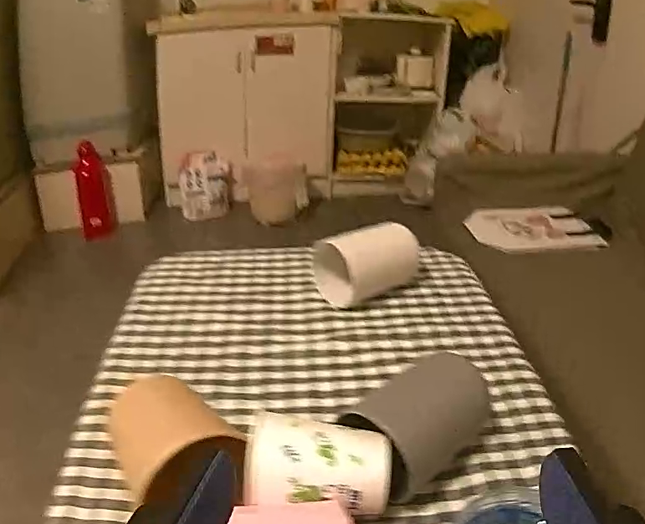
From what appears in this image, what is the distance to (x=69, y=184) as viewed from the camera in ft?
6.305

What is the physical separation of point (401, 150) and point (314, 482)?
217.2 cm

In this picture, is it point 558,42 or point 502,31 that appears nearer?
point 558,42

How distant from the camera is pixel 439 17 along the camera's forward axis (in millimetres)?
2006

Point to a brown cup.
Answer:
[167,430]

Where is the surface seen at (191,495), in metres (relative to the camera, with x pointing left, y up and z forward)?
(0.025, -0.041, 0.085)

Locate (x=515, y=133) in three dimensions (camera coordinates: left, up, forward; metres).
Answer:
(-0.796, 0.560, 2.019)

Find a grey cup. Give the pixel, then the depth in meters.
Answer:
(427, 418), 0.306 meters

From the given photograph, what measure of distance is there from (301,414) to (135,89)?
1879 millimetres

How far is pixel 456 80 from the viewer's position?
2166 millimetres

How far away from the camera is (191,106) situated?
1.987 m

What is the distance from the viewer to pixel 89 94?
1.800 metres

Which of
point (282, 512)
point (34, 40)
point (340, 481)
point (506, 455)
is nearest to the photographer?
point (282, 512)

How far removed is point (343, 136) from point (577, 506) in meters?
2.200

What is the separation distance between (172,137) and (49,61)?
2.056 feet

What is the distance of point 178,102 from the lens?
1973 mm

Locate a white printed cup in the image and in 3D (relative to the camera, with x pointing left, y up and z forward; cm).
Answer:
[322, 472], at (0.2, -12.0, 27.8)

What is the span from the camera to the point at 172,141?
204.4 centimetres

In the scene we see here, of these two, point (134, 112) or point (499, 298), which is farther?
point (134, 112)

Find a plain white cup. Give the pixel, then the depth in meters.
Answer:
(368, 263), 0.515 meters

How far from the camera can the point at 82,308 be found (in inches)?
58.07
